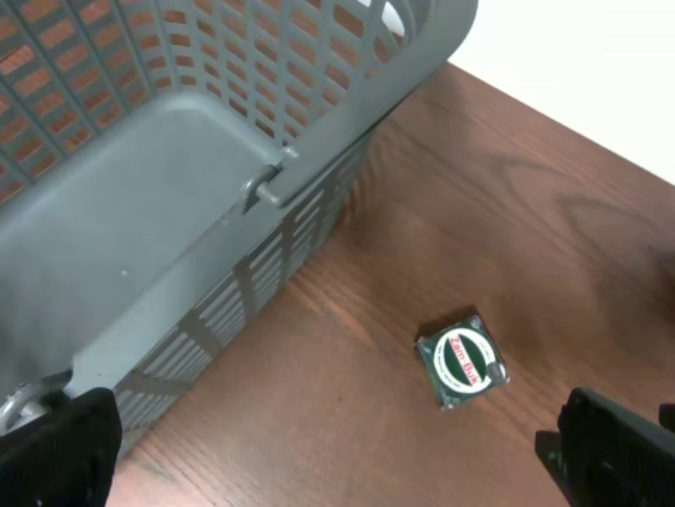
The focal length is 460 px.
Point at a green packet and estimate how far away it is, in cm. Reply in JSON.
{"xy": [460, 352], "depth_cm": 40.3}
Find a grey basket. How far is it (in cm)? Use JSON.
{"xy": [182, 113], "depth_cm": 48.8}
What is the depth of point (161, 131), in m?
0.48
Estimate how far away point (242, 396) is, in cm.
39.5
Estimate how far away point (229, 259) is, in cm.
16.5
